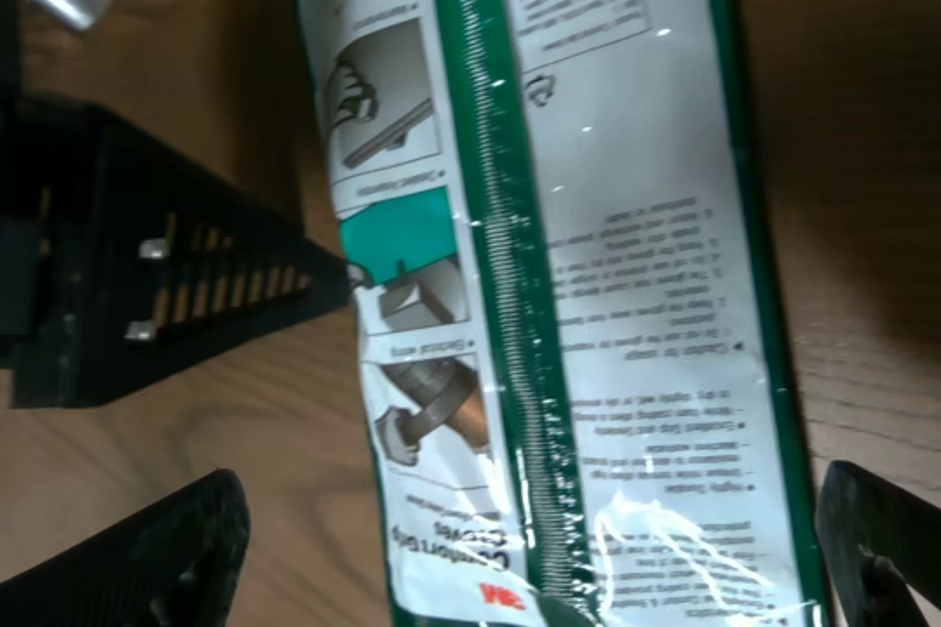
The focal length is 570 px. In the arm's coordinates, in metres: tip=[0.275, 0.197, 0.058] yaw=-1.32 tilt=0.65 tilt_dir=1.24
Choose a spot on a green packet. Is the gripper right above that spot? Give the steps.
Green packet: pixel (588, 438)
Going straight down, the gripper lands at: (643, 432)
Gap right in the image ≈ -0.015 m
Gap up in the image ≈ -0.003 m
Image right, in the arm's axes = (cos(yaw), sin(yaw)) = (cos(-1.32), sin(-1.32)) = (0.248, -0.969)
Image up, in the arm's axes = (-sin(yaw), cos(yaw)) = (0.969, 0.248)
Move = gap right * image right + gap up * image up = -0.015 * (0.248, -0.969) + (-0.003) * (0.969, 0.248) = (-0.007, 0.014) m
Goal = tip + move = (0.275, 0.197) + (-0.007, 0.014) = (0.268, 0.211) m
Length of the move = sqrt((-0.007)^2 + 0.014^2) = 0.016 m
Lined up (within 0.02 m)? 0.016 < 0.02, so yes
